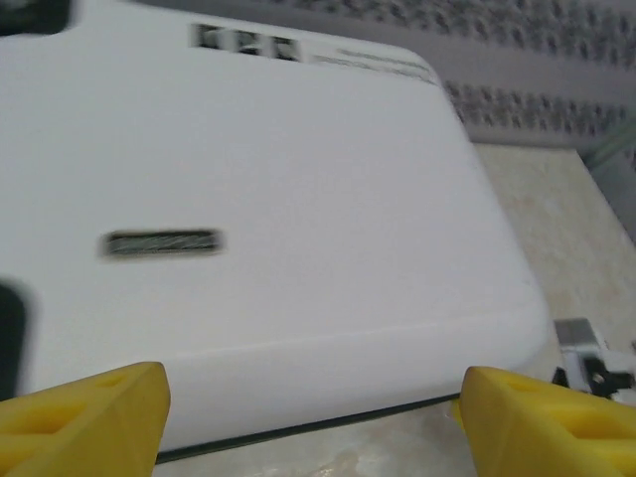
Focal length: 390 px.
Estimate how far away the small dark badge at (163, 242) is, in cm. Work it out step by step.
Actual span: about 5.4 cm
Endpoints: (104, 245), (219, 241)
Apparent span = sqrt((219 - 104)^2 + (245 - 241)^2) = 115 px
Depth = focal length * actual span / apparent span = 390 * 5.4 / 115 = 18.3 cm
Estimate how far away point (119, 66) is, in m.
0.242
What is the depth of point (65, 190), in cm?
19.4
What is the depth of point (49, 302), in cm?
16.8
